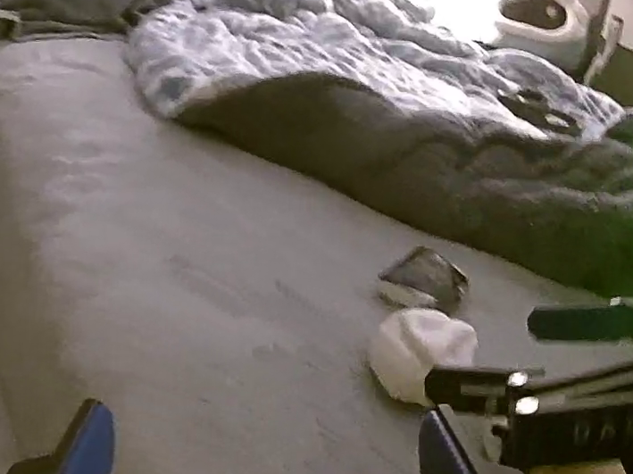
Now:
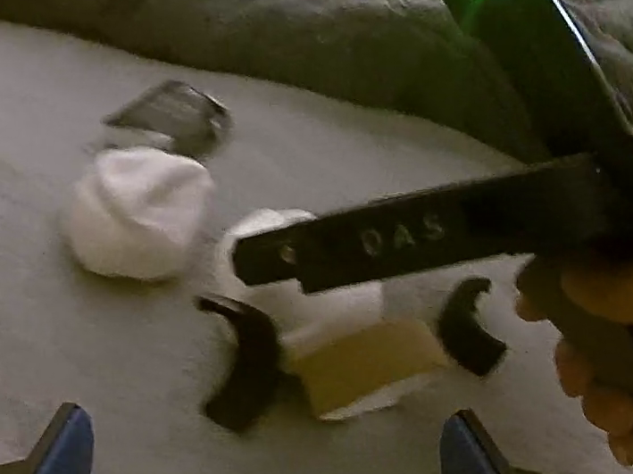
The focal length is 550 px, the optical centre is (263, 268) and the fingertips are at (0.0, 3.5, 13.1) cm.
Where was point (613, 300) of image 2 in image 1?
out of view
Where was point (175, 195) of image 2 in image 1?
[459, 350]
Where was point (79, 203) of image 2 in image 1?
[391, 347]
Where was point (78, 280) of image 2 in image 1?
[383, 403]
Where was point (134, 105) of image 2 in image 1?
[398, 265]
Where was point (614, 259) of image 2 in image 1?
out of view
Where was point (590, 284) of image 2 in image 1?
out of view
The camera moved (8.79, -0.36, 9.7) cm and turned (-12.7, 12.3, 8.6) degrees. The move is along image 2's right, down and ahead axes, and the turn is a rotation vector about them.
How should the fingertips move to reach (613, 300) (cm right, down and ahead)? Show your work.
Match in image 1: out of view, so can't triangulate
Depth ≈ 12.1 cm
Right of the camera ≈ 9.1 cm
Down from the camera ≈ 0.8 cm
From the fingertips = (right, down, depth) − fingertips = (9.1, 0.8, 12.1) − (0.0, 3.5, 13.1) = (9.1, -2.7, -1.0) cm
Would closing now pinch that exact spot? no
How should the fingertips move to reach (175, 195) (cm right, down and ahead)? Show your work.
Match in image 1: (459, 350)
Lens distortion: too large to triangulate
Depth ≈ 23.6 cm
Right of the camera = (x − centre x) × depth / focal length = (175 − 263) × 23.6 / 550 = -3.8 cm
Down from the camera = (y − centre y) × depth / focal length = (195 − 268) × 23.6 / 550 = -3.1 cm
From the fingertips = (right, down, depth) − fingertips = (-3.8, -3.1, 23.6) − (0.0, 3.5, 13.1) = (-3.8, -6.6, 10.5) cm
Would closing now pinch that exact spot? no
